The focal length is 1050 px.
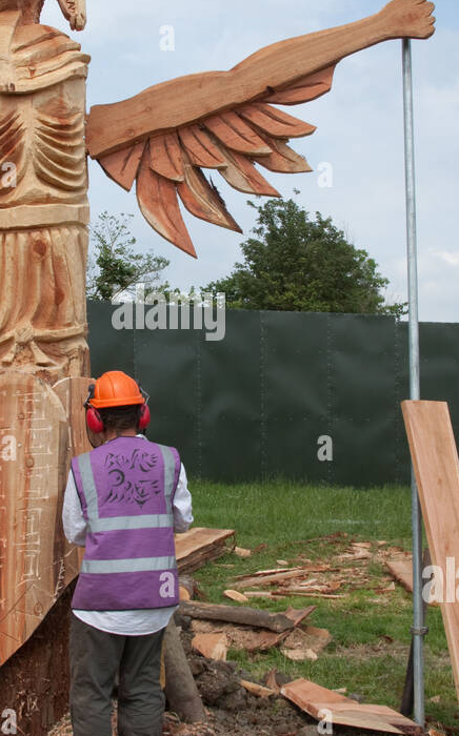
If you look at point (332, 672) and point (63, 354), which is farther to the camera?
point (332, 672)

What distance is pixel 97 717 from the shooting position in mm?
3818

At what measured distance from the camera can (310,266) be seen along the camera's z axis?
82.3 feet

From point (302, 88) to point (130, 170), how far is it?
0.88 m

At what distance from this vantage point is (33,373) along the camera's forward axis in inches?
178

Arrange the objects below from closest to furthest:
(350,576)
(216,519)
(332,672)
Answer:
(332,672) < (350,576) < (216,519)

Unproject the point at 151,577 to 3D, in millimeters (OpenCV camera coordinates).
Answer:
(-291, 778, 3901)

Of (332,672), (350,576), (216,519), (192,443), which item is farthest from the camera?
(192,443)

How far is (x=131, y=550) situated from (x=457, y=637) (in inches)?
63.6

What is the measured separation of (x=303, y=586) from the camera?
8.04 m

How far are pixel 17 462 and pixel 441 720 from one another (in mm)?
2409

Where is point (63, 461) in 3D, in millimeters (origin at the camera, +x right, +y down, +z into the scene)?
(-696, 391, 4395)

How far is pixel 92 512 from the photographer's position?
3933mm

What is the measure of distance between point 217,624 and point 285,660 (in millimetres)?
587

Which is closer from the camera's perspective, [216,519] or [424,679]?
[424,679]

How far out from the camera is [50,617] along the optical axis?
14.4 ft

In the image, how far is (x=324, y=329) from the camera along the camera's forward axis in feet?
43.7

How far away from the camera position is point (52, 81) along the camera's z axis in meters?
4.64

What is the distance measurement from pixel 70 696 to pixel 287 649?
7.78 ft

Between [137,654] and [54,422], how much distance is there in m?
1.04

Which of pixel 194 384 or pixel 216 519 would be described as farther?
pixel 194 384

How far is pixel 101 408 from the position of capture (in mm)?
4096

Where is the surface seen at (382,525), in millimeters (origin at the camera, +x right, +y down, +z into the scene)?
(1514, 1561, 10584)
